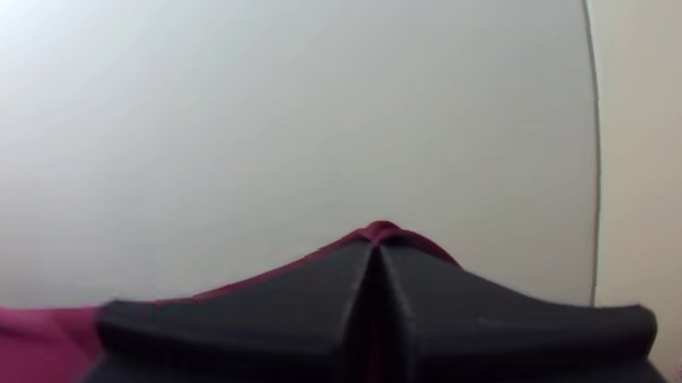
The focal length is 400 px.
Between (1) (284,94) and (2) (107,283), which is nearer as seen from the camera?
(1) (284,94)

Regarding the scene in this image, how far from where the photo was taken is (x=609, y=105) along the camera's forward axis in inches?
27.56

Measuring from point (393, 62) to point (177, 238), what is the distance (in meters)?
0.532

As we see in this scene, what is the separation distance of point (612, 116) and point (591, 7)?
24.3 cm

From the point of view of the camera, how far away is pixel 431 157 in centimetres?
71.9

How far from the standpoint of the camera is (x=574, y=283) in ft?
2.648

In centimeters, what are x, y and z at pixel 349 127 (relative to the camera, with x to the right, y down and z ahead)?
(1.4, -11.4, 70.0)

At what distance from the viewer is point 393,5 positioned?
65.0 cm

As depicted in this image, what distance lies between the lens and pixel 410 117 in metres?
0.701

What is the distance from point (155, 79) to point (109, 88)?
107 mm

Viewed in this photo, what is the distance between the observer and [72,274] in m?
0.759

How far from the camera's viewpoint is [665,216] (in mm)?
775

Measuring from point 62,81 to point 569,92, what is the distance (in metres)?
1.054

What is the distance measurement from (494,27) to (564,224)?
446 mm

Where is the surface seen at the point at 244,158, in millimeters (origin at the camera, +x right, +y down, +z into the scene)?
(-175, -57, 708)

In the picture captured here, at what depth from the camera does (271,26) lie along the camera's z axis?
0.653 m

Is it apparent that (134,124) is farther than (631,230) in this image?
No

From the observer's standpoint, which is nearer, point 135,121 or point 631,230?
point 135,121

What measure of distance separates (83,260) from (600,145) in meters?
1.162

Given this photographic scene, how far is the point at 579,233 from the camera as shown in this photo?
2.546 ft

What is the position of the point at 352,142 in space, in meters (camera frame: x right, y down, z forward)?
(0.020, -0.088, 0.707)
